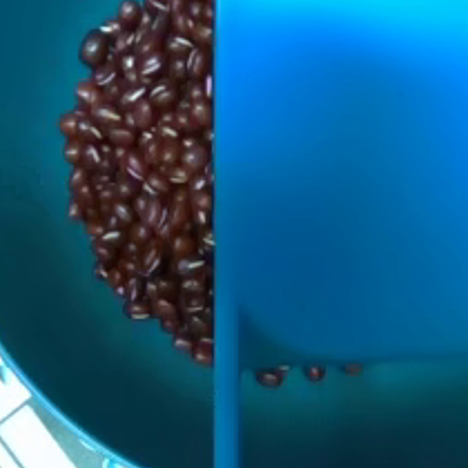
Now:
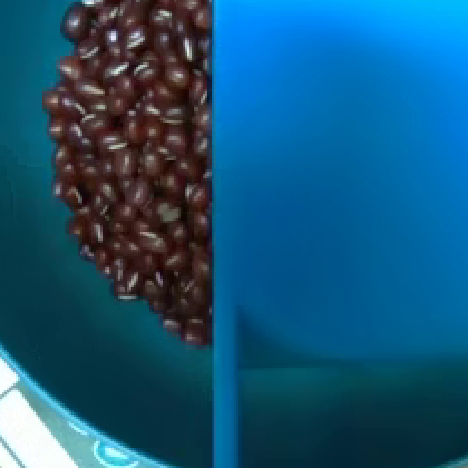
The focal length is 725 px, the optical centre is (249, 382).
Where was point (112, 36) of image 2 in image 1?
[128, 62]
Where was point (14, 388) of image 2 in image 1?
[26, 405]
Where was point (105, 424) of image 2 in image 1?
[119, 444]
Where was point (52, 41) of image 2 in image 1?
[70, 67]
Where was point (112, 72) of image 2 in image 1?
[129, 98]
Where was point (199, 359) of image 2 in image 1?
[210, 379]
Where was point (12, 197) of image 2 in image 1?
[29, 218]
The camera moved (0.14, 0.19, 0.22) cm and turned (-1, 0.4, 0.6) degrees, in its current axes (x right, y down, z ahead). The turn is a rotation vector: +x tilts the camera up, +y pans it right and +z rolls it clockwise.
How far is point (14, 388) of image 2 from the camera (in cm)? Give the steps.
Match in image 1: (26, 405)
Lens distortion: small
Without the rotation = (26, 405) rotated by (1, -0.4, -0.6) degrees = (21, 395)
Disparity in x = 21 − 14 = 7 px, too small to triangulate
Depth ≈ 24.1 cm
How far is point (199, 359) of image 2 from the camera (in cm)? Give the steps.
Match in image 1: (210, 379)
Lens distortion: small
Without the rotation = (210, 379) rotated by (1, -0.4, -0.6) degrees = (205, 367)
Disparity in y = 367 − 359 = 8 px, too small to triangulate
Depth ≈ 20.3 cm
